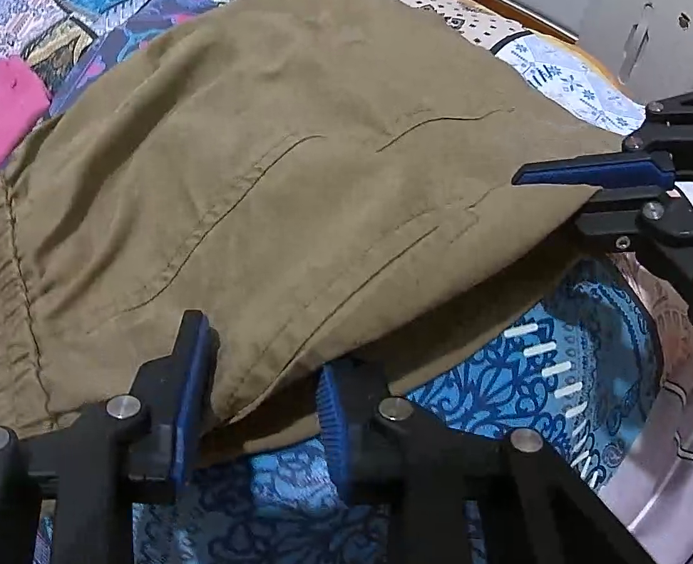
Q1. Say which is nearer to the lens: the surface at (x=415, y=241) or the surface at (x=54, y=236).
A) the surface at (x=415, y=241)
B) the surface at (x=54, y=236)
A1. A)

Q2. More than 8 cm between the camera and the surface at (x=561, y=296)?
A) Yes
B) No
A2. A)

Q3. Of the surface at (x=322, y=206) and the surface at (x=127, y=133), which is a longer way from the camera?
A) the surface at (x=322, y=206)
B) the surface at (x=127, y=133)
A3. B)

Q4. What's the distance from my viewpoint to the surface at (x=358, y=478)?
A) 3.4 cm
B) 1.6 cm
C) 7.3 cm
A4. C)

